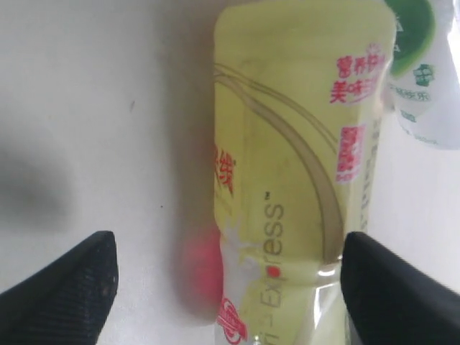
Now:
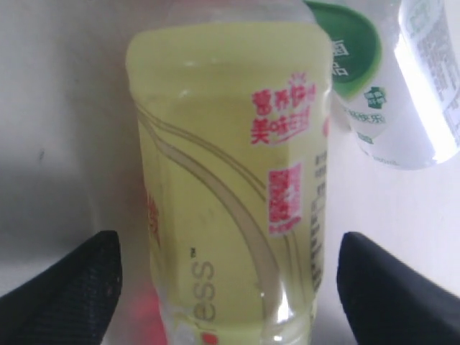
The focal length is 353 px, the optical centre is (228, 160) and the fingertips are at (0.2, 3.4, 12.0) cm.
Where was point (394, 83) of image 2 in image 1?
[443, 63]
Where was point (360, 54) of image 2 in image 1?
[414, 31]
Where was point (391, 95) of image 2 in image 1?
[439, 73]
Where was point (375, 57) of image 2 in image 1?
[428, 35]
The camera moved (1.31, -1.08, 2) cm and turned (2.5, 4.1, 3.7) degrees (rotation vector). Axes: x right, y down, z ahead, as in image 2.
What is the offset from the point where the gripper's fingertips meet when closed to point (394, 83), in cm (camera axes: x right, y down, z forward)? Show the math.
In image 1: (443, 63)
Lens distortion: small
Corrected for the turn = (443, 63) rotated by (-2.5, -4.1, -3.7) degrees = (402, 71)
Parallax in y = 71 - 83 = -12 px
Pixels from centre = 71 - 160 = -89 px
Depth = (focal length * move down - pixels from centre * move ahead) / parallax = (353 * (-1.08) - (-89) * 2) / (-12) = (-381.24 - (-178)) / (-12) = -203.24 / (-12) = 16.9 cm
Right of the camera = (x - centre x) * depth / focal length = (394 - 228) * 16.9 / 353 = 7.9 cm
Down from the camera = (y - centre y) * depth / focal length = (83 - 160) * 16.9 / 353 = -3.7 cm
From the fingertips = (right, down, depth) - fingertips = (7.9, -3.7, 16.9) - (0.2, 3.4, 12.0) = (7.7, -7.1, 4.9) cm
Between the fingers? no
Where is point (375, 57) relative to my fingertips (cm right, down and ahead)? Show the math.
In image 1: (428, 35)
Lens distortion: small, but the point shifts too little to triangulate reliably
Estimated depth: about 15.1 cm
Right of the camera = (x - centre x) * depth / focal length = (375 - 228) * 15.1 / 353 = 6.3 cm
Down from the camera = (y - centre y) * depth / focal length = (57 - 160) * 15.1 / 353 = -4.4 cm
From the fingertips = (right, down, depth) - fingertips = (6.3, -4.4, 15.1) - (0.2, 3.4, 12.0) = (6.1, -7.8, 3.1) cm
Between the fingers? no
